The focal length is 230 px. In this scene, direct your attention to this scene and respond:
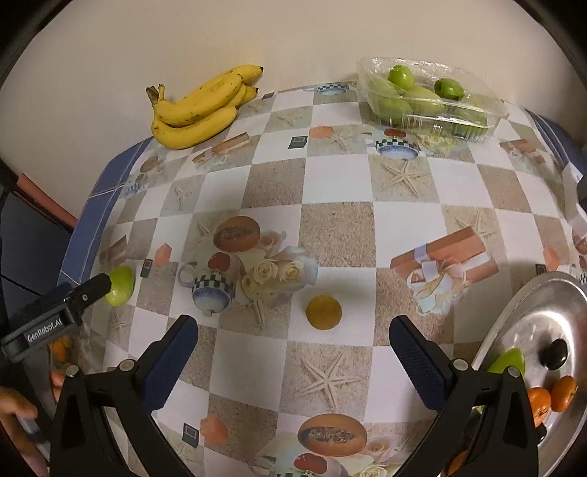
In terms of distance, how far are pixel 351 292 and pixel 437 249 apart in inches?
3.23

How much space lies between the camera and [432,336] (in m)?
0.137

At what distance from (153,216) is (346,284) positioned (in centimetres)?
27.3

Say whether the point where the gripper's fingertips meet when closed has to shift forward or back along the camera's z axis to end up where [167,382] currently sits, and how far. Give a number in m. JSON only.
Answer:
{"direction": "back", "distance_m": 0.061}

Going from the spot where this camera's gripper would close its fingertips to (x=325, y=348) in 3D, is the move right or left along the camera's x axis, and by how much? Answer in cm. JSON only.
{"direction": "right", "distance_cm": 2.4}

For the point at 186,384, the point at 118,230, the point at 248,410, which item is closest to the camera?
the point at 248,410

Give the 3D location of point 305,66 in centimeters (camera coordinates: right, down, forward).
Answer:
(2.1, -30.6, 27.8)

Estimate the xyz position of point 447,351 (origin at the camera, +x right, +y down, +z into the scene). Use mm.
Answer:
(118, 75, 129)

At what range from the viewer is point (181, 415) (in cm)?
15.8

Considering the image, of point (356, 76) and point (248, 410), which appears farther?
point (356, 76)

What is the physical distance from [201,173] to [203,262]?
0.135 m

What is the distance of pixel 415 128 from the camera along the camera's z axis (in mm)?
213

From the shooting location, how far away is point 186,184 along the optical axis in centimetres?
27.7

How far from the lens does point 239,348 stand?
17.5 centimetres

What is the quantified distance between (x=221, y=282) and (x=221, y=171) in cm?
14.7

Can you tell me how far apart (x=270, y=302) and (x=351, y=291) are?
0.066 metres

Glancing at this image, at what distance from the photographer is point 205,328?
7.47 inches

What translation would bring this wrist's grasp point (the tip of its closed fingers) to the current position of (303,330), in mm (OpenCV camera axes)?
(7, 24, 39)

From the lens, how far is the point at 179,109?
0.895 ft

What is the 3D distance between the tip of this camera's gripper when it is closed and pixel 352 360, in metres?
0.064

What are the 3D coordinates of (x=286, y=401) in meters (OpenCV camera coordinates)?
(-0.005, 0.116, 0.148)

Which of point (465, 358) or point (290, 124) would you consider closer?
point (465, 358)

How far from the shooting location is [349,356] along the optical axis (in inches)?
5.93

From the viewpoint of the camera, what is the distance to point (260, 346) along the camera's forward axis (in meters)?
0.171

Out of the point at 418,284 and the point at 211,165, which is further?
the point at 211,165

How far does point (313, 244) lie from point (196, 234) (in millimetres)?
133

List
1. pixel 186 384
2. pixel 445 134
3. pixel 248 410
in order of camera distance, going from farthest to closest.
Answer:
pixel 445 134, pixel 186 384, pixel 248 410
